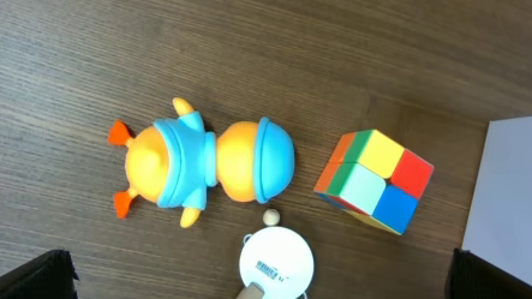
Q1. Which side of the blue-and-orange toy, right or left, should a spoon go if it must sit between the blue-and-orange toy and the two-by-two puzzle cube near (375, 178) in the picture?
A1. right

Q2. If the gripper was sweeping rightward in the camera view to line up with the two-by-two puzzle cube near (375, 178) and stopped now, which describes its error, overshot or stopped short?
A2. stopped short

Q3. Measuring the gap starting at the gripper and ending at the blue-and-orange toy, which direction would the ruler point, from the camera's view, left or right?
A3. left

